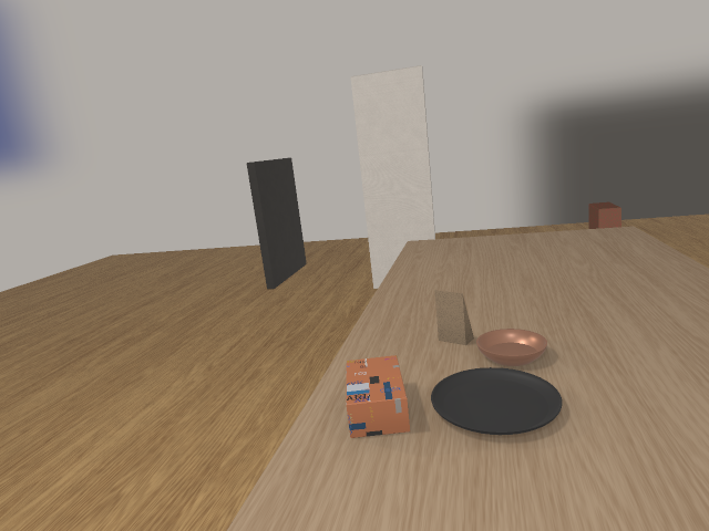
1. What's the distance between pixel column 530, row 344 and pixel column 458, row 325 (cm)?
10.4cm.
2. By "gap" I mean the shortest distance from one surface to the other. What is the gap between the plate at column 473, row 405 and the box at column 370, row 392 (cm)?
3.0cm.
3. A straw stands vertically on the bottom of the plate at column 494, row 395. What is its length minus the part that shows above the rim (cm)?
0.9cm.
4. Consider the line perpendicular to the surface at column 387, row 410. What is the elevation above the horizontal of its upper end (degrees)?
0 degrees.
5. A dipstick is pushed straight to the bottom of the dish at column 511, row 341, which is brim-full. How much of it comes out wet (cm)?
1.7cm.
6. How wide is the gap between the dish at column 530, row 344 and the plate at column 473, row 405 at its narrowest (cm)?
1.8cm.
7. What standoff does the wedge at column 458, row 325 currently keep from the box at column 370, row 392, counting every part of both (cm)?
14.4cm.
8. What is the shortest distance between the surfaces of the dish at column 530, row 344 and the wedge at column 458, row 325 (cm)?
2.7cm.
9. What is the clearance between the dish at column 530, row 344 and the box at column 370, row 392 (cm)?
12.1cm.
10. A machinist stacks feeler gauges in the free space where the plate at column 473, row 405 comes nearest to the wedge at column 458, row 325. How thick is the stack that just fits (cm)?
10.1cm.
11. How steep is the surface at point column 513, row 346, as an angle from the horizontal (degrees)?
2 degrees.
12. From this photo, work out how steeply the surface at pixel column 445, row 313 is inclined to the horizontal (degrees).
90 degrees.
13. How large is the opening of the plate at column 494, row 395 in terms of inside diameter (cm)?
14.0cm.
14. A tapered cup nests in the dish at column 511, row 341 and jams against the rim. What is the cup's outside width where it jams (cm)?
8.8cm.
